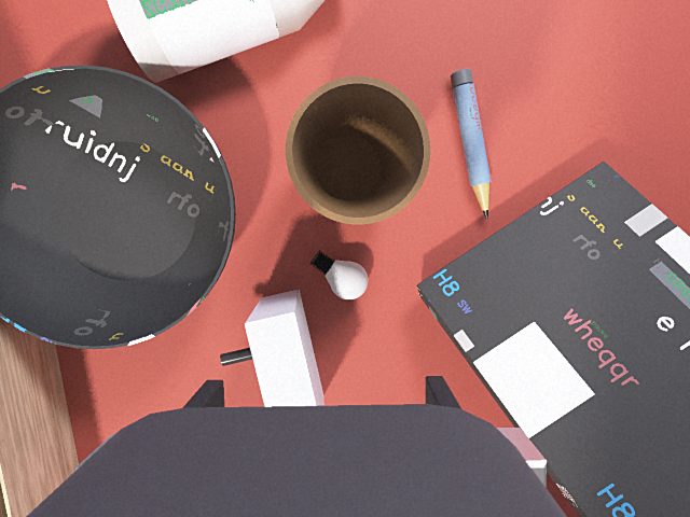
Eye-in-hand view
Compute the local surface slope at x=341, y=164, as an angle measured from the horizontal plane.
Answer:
0°
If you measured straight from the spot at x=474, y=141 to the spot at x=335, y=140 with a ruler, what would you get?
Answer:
9 centimeters
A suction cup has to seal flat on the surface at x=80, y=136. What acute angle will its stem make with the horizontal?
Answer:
57°
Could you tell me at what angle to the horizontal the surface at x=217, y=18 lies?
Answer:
38°
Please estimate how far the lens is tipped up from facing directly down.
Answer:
7°
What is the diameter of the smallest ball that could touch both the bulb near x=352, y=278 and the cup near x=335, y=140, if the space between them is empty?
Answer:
3 centimeters
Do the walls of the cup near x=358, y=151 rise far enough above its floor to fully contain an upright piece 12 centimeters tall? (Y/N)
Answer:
N
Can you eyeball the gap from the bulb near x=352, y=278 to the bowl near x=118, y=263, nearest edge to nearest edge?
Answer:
5 centimeters
